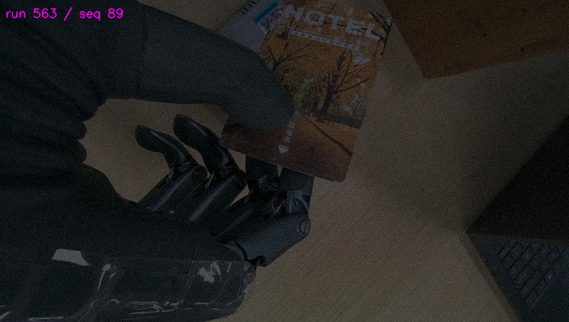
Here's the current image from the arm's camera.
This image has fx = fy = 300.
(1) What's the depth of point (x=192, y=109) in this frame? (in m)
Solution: 0.244 meters
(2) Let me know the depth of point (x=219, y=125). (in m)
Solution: 0.249 meters
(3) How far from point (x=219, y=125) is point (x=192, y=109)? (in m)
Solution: 0.025 meters
